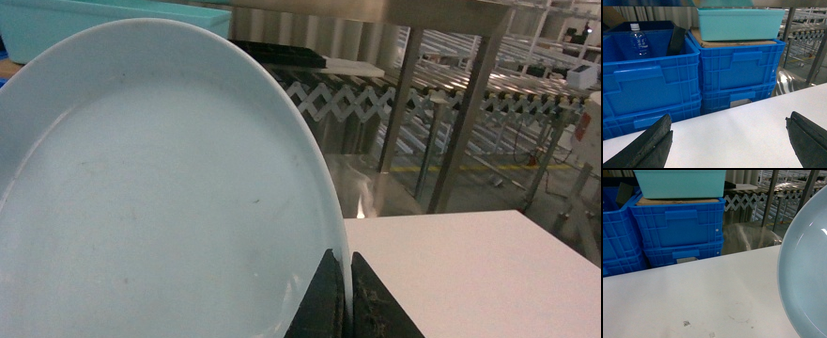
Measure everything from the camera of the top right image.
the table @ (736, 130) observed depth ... 42.1 cm
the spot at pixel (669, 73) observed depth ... 37.8 cm
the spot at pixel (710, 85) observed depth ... 49.0 cm
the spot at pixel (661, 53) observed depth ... 72.9 cm
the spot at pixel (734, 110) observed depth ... 49.6 cm
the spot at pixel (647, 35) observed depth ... 66.4 cm
